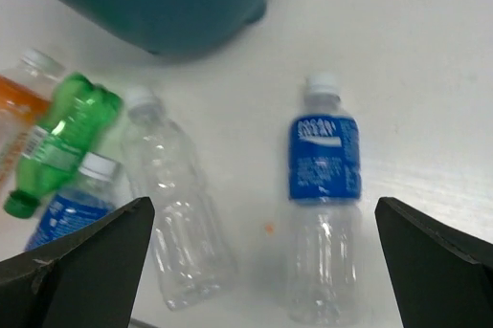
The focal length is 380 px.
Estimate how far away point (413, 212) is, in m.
0.121
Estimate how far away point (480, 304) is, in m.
0.077
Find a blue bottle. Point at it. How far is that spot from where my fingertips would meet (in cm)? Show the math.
Where the fingertips would meet: pixel (262, 206), depth: about 14.9 cm
Blue bottle: pixel (325, 164), depth: about 29.4 cm
Ahead = object depth - fingertip depth = 29.4 - 14.9 = 14.5 cm
Right of the fingertips: about 4.7 cm
Down from the fingertips: about -1.0 cm
Distance = sqrt(ahead^2 + right^2 + down^2) = sqrt(14.5^2 + 4.7^2 + (-1.0)^2) = 15.3 cm
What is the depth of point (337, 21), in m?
0.378
